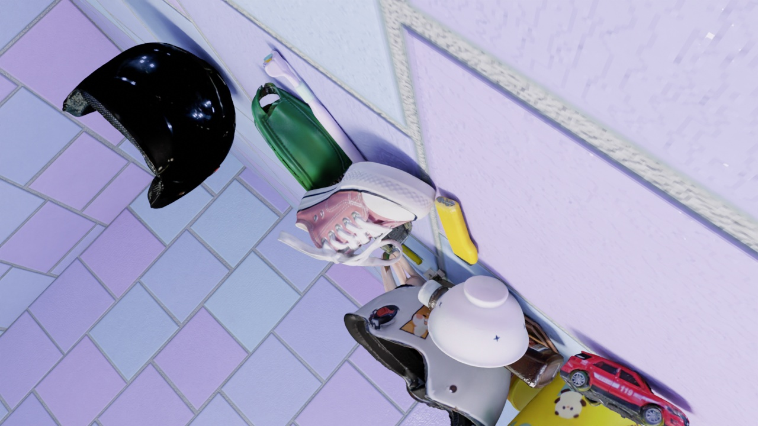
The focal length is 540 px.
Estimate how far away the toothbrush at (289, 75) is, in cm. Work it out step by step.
Edges: (265, 56), (365, 159)
Actual size across the line of sight: about 15.1 cm
Apparent size = sqrt((365 - 265)^2 + (159 - 56)^2) = 144 px
Distance from the camera = focal length * actual size / apparent size = 540 * 15.1 / 144 = 56.6 cm
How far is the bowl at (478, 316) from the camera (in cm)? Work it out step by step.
Edges: (428, 322), (525, 323)
Actual size across the line of sight: about 11.2 cm
Apparent size = sqrt((525 - 428)^2 + (323 - 322)^2) = 97 px
Distance from the camera = focal length * actual size / apparent size = 540 * 11.2 / 97 = 62.4 cm
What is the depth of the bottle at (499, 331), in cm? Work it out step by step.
Edges: (421, 286), (558, 371)
Actual size across the line of sight: about 20.5 cm
Apparent size = sqrt((558 - 421)^2 + (371 - 286)^2) = 161 px
Distance from the camera = focal length * actual size / apparent size = 540 * 20.5 / 161 = 68.8 cm
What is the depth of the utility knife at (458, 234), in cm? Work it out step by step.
Edges: (443, 196), (471, 265)
Actual size across the line of sight: about 7.4 cm
Apparent size = sqrt((471 - 443)^2 + (265 - 196)^2) = 74 px
Distance from the camera = focal length * actual size / apparent size = 540 * 7.4 / 74 = 54.0 cm
